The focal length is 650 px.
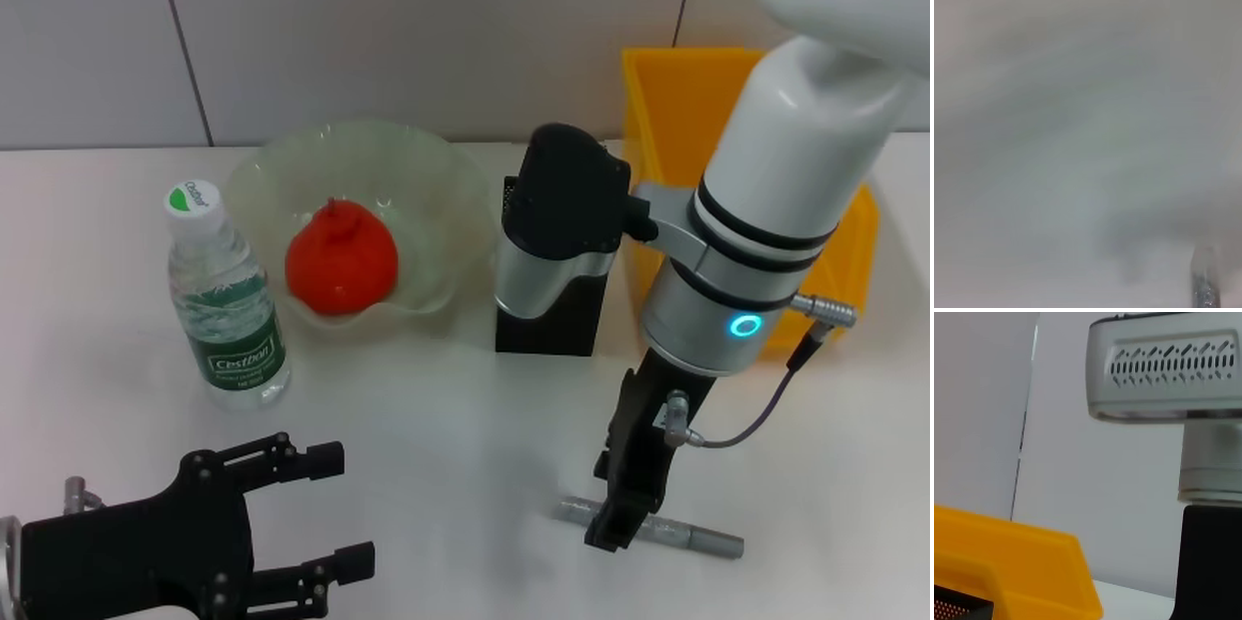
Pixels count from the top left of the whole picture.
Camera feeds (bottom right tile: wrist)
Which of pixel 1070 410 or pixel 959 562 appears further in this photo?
pixel 1070 410

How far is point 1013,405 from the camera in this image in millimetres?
884

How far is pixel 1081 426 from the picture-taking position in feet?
2.92

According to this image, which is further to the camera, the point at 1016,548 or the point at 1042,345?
the point at 1042,345

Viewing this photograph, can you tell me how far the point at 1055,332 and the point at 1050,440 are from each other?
0.14 meters

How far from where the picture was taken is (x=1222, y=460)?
31.7 cm

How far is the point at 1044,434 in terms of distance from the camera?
90.6 cm

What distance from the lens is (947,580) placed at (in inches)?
17.23

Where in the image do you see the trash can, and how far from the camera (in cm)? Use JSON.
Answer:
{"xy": [977, 562], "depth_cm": 42.3}

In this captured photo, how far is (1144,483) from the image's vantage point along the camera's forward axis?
0.87 m

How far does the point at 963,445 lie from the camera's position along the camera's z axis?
78.8 centimetres

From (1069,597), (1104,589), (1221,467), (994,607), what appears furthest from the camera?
(1104,589)

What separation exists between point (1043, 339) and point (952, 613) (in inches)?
22.30

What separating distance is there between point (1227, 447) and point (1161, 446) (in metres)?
0.55

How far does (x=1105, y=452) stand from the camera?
88.4cm

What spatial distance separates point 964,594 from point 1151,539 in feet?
1.68

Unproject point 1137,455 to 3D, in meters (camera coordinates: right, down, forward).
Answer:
(0.067, -0.014, 0.873)

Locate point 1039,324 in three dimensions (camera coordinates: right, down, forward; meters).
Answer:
(-0.064, -0.190, 0.896)
